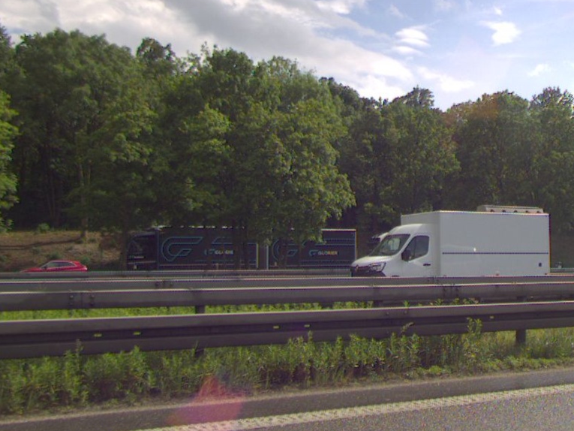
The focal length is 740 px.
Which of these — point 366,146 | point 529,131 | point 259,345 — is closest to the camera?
point 259,345

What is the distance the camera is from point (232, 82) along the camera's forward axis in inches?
1574

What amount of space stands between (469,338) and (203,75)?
110ft

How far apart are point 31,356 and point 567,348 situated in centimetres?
582

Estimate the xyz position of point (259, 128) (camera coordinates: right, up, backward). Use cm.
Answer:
(-129, 411, -3716)

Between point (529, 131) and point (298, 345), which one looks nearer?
point (298, 345)

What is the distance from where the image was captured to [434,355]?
8.00 meters

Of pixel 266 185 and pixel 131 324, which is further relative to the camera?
pixel 266 185

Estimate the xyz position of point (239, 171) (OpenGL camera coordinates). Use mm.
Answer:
(-2244, 2078, -37016)

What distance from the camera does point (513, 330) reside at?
29.0 feet

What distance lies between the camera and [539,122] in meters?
47.5

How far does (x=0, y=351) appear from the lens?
20.8 ft

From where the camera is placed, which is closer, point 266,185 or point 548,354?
point 548,354

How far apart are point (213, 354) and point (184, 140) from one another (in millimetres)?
38671

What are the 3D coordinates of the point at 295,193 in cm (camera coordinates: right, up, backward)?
(49, 108, -3709)

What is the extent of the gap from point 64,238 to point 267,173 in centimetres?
3654

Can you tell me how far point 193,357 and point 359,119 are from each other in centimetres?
6414

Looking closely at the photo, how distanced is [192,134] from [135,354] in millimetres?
32329

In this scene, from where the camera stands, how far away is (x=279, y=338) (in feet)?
23.9

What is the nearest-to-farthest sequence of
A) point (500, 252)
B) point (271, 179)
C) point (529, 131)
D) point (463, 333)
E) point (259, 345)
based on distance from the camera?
point (259, 345) < point (463, 333) < point (500, 252) < point (271, 179) < point (529, 131)

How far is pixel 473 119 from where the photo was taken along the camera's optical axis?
4860 centimetres

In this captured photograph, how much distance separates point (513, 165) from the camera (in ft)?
172

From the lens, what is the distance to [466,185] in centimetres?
5129
